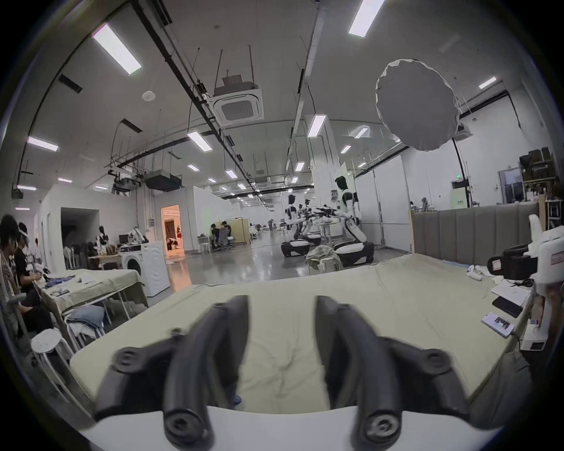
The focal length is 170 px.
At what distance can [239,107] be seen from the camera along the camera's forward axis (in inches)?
106.14

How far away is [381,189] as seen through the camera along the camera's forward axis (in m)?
3.146

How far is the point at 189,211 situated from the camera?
6.364m

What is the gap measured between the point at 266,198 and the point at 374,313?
7580 mm

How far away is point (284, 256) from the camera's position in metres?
4.321

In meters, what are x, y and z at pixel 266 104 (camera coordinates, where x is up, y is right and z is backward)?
(4.331, -0.574, -4.923)

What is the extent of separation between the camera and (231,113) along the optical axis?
2.843 metres

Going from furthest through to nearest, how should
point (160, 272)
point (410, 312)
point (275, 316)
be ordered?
point (160, 272) → point (275, 316) → point (410, 312)

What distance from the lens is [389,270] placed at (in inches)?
37.46

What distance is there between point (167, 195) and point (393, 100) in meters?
8.054

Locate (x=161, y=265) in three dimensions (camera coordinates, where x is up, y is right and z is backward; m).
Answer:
(-0.665, -2.039, -2.297)

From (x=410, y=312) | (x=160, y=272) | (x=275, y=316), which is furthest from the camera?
(x=160, y=272)

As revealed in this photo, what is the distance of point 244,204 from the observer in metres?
7.714

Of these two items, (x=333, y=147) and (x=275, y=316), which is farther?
(x=333, y=147)

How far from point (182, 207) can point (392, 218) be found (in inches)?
290.33

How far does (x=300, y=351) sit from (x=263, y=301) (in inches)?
17.14

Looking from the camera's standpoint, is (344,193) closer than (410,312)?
No

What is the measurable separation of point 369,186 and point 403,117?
2.774m

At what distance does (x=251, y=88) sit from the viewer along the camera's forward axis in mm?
2339

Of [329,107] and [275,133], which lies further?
[275,133]

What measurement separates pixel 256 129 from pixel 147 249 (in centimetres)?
620.2

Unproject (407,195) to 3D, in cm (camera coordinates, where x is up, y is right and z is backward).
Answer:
(53.0, 216.4, -233.3)

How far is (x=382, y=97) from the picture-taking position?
102.9 cm
